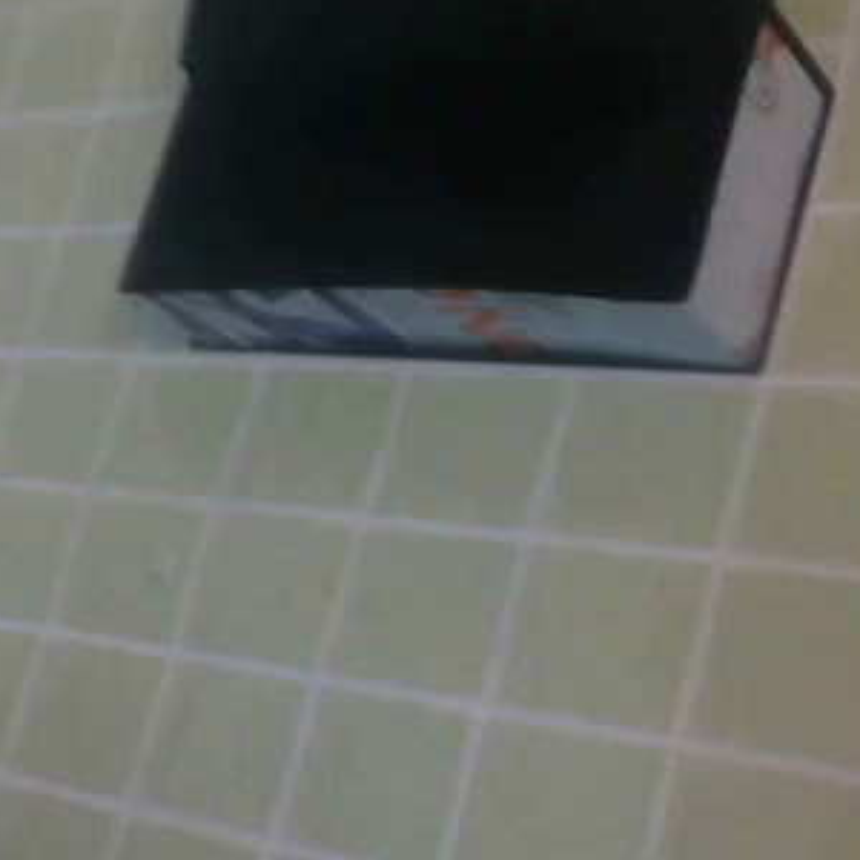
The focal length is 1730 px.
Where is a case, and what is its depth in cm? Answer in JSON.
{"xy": [483, 81], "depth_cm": 39.1}
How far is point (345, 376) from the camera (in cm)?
44.7
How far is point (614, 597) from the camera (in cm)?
38.3
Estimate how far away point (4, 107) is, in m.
0.57
